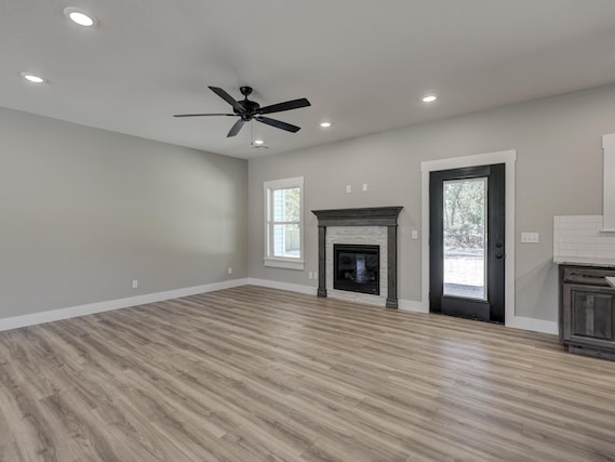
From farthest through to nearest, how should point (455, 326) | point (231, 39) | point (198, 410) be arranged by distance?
point (455, 326) > point (231, 39) > point (198, 410)

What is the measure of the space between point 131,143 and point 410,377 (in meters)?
5.31

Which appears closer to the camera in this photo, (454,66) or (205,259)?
(454,66)

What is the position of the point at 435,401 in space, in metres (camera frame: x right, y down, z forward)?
(0.94, 1.26, 2.39)

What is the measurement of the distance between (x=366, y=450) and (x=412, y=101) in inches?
147

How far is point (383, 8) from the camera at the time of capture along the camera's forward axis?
91.3 inches

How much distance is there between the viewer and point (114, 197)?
16.4ft

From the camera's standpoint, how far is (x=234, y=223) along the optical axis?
6.95 meters

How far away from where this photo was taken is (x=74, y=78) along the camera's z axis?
10.5 ft

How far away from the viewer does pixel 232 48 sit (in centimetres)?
275

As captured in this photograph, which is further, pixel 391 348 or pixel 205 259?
pixel 205 259

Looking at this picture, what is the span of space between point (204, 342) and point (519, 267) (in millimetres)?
3986

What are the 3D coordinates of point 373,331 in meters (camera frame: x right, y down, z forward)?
(0.81, 1.25, 3.99)

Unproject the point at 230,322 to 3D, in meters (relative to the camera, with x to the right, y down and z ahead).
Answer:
(-1.06, 1.25, 4.27)

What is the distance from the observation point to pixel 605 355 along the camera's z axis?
10.7 ft

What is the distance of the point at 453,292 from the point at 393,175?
1994 millimetres

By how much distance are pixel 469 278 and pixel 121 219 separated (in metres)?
5.42

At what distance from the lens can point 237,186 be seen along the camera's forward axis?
276 inches

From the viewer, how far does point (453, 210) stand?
465 centimetres

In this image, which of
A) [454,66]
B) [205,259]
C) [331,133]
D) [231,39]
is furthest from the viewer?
[205,259]

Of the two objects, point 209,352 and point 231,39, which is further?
point 209,352

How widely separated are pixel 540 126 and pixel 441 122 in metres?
1.19

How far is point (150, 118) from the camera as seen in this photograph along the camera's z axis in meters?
4.41
